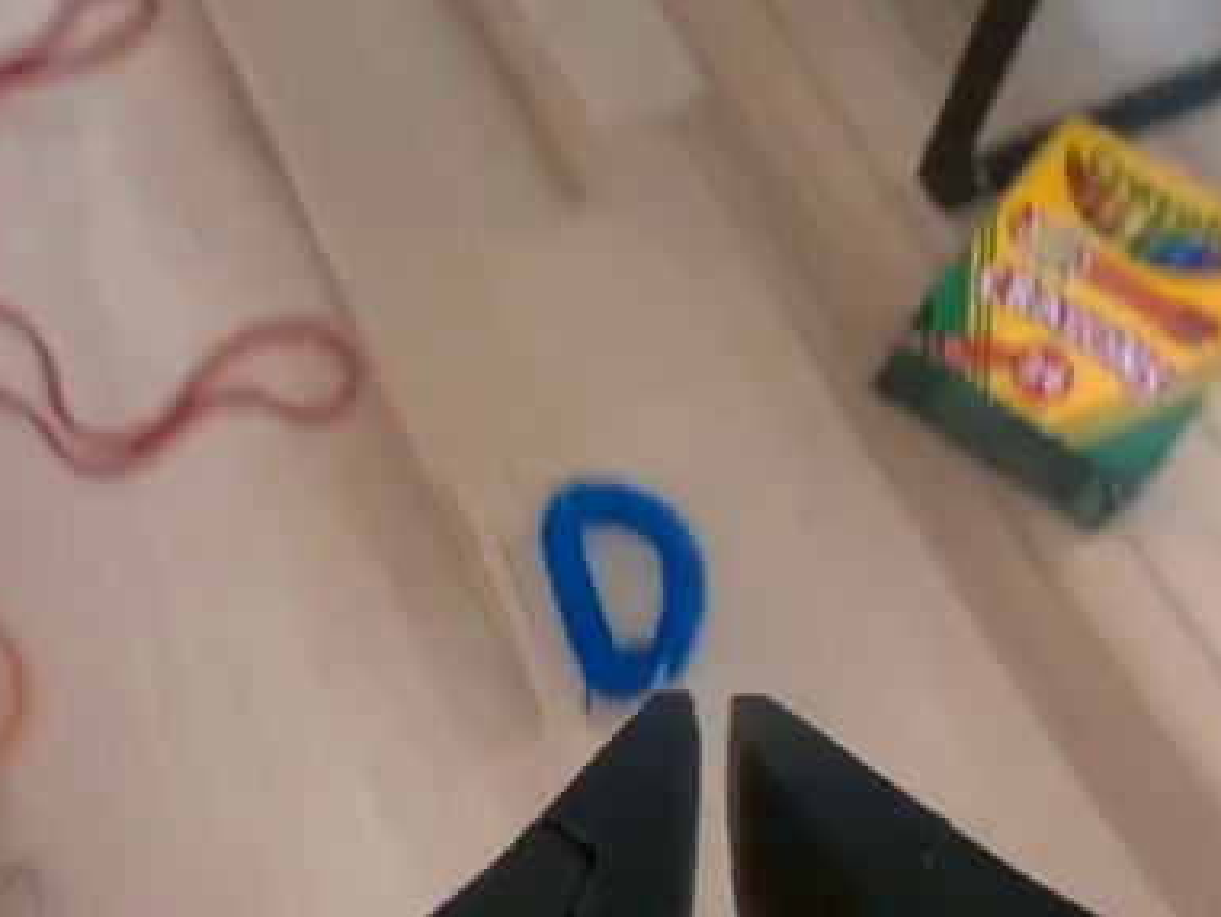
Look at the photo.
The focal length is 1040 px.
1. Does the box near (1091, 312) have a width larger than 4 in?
No.
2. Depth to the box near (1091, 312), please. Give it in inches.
10.6
